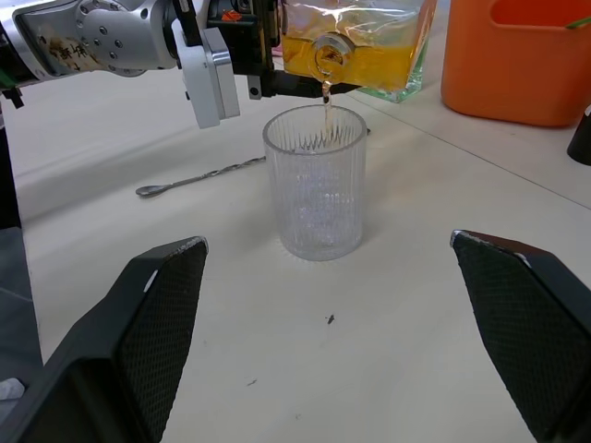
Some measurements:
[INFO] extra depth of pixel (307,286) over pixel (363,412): 6.8 cm
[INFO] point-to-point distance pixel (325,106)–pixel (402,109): 22.5 cm
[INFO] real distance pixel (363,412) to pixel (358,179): 14.1 cm
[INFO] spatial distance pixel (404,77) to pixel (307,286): 15.7 cm
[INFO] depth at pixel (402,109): 44.6 cm
